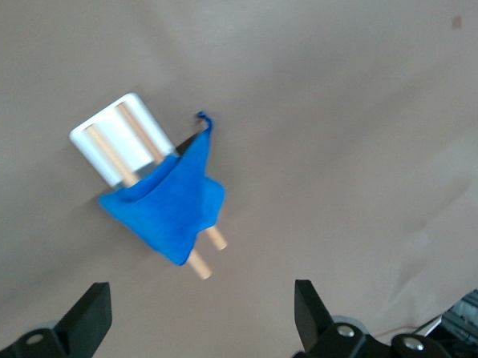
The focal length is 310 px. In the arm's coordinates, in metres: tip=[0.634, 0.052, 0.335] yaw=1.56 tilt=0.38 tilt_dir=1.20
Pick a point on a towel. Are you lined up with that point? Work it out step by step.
Towel: at (174, 203)
Where the gripper would land: (151, 188)
Error right in the image ≈ 0.026 m
Error up in the image ≈ -0.022 m
Image right, in the arm's axes = (cos(yaw), sin(yaw)) = (cos(1.56), sin(1.56)) = (0.011, 1.000)
Image up, in the arm's axes = (-sin(yaw), cos(yaw)) = (-1.000, 0.011)
Move = error right * image right + error up * image up = 0.026 * (0.011, 1.000) + (-0.022) * (-1.000, 0.011) = (0.022, 0.026) m
New position = tip + move = (0.634, 0.052) + (0.022, 0.026) = (0.656, 0.078) m
Distance to move = sqrt(0.022^2 + 0.026^2) = 0.034 m
Lined up (within 0.02 m)? 0.034 >= 0.02, so no
